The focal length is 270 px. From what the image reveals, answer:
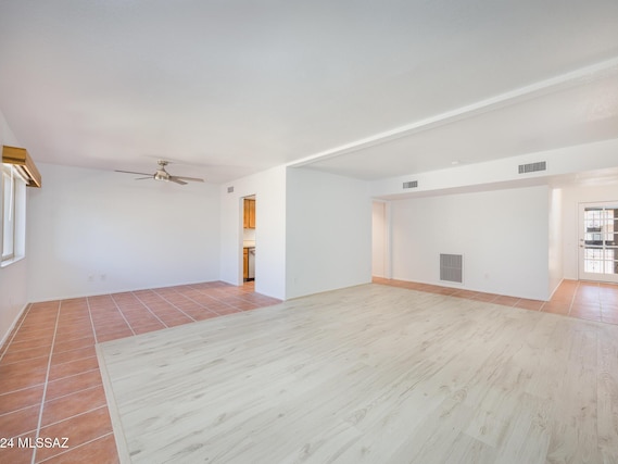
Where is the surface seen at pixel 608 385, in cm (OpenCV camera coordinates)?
(253, 129, 213)

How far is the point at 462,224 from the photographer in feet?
19.8

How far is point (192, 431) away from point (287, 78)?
105 inches

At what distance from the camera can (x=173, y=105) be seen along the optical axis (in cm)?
281

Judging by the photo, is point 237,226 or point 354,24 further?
point 237,226

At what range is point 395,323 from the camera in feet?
12.3

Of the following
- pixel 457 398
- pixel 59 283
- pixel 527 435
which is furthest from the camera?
pixel 59 283

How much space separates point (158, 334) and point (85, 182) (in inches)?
159

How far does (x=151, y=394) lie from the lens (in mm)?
2201

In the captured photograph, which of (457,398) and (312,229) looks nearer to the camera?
(457,398)

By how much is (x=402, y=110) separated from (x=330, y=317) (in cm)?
293

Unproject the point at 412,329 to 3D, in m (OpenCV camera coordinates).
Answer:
(1.38, 1.29, 3.49)

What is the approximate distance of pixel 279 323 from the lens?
3816 millimetres

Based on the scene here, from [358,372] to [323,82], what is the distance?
260 cm

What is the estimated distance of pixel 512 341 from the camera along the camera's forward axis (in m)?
3.05

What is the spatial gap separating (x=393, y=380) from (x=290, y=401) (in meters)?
0.91

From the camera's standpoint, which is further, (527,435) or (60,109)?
(60,109)

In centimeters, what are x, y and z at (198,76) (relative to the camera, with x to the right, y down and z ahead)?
(-90, -128, 227)

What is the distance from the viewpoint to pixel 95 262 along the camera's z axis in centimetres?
570

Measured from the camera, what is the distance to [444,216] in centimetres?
632

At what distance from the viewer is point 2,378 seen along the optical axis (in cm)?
249

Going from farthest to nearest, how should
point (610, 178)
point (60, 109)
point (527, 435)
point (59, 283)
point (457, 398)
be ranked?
point (59, 283)
point (610, 178)
point (60, 109)
point (457, 398)
point (527, 435)

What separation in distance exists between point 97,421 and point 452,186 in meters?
5.73
